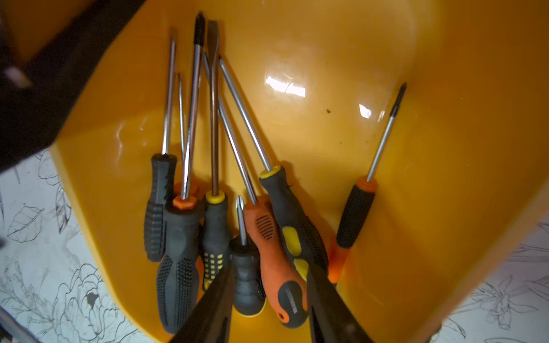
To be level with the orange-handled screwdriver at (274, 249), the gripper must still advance 3.2 cm.
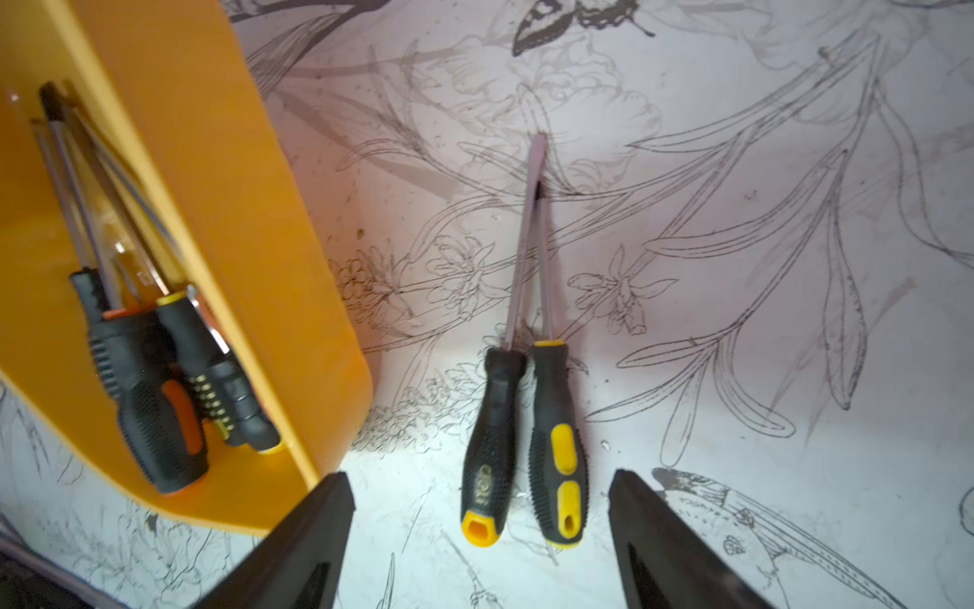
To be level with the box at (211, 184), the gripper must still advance 5.1 cm.
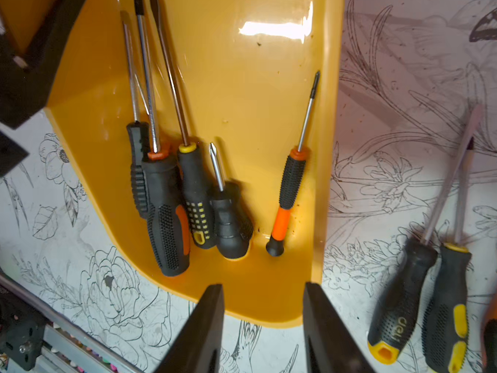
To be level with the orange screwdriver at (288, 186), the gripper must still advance 8.9 cm.
